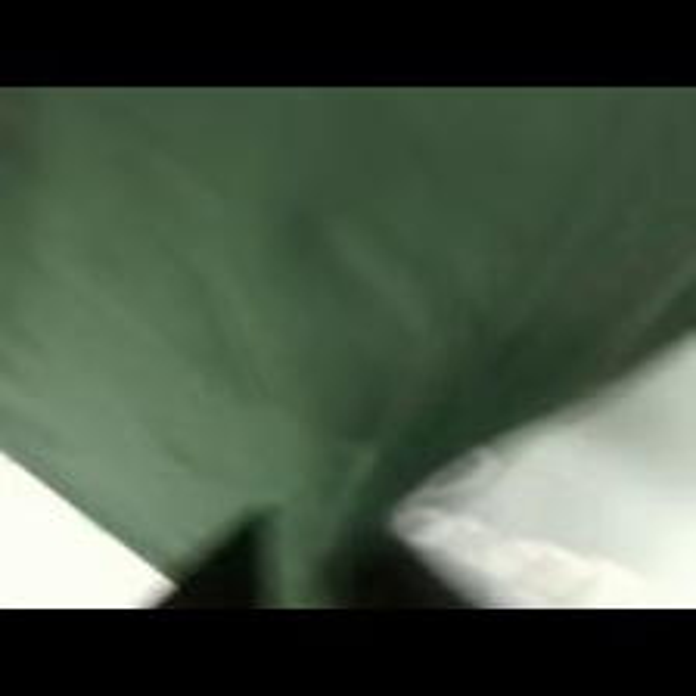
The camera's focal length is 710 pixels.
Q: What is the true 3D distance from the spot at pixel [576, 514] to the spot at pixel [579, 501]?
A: 0.4cm
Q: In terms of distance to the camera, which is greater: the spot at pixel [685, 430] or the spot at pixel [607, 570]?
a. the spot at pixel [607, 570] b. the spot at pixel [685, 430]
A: a
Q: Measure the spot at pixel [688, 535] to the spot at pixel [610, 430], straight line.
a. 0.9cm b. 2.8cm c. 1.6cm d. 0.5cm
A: b
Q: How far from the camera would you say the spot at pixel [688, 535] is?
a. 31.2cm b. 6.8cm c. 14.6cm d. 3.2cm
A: c
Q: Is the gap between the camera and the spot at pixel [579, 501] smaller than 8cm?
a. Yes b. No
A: b
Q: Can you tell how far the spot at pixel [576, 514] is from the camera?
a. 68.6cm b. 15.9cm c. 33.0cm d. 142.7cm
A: b
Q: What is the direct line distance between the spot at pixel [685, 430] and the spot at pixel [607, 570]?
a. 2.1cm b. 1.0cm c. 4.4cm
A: c
